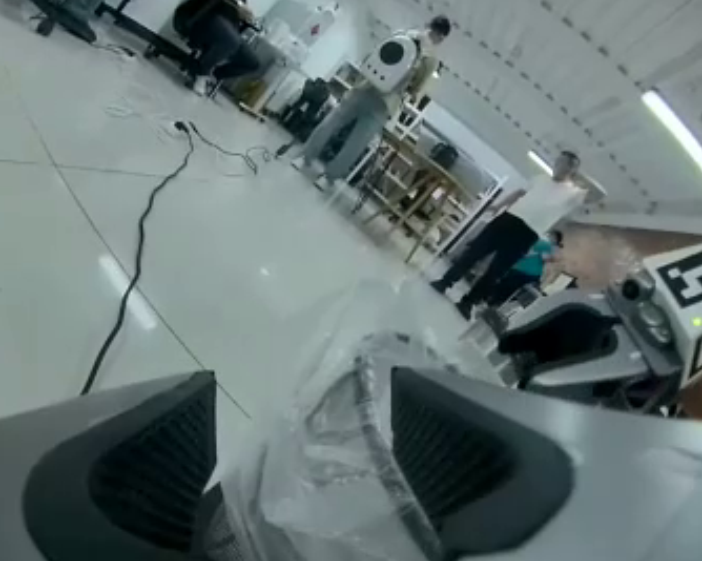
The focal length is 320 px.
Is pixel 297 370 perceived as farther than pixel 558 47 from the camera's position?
No

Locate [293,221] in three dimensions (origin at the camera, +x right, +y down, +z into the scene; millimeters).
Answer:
(-234, -237, 1252)

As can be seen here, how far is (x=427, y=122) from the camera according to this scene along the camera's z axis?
5043mm

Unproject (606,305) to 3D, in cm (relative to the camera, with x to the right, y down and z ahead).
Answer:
(23.0, 3.0, 25.4)

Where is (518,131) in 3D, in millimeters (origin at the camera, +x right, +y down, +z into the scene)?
(2894, -2416, 4720)

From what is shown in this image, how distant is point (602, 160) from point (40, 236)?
5590 millimetres

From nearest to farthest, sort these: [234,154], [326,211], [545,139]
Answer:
[234,154]
[326,211]
[545,139]

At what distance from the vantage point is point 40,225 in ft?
1.10

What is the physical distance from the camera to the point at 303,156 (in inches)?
92.42

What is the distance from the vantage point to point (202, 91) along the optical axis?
74.85 inches

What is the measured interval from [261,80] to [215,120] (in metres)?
1.82

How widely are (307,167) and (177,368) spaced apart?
226.9cm

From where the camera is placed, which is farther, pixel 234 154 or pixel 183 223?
pixel 234 154

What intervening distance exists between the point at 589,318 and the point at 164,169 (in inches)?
37.13

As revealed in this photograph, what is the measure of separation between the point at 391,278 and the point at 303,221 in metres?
0.66

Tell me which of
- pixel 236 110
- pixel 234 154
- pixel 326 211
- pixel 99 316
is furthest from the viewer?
pixel 236 110

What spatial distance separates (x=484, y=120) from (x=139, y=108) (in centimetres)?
542.4

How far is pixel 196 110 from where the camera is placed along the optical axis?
1.47 m

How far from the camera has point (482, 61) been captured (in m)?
3.91

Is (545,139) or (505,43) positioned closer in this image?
(505,43)

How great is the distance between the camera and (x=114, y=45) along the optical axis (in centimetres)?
122.4

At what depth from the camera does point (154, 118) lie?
0.95 meters

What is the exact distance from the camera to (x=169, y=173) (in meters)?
0.76
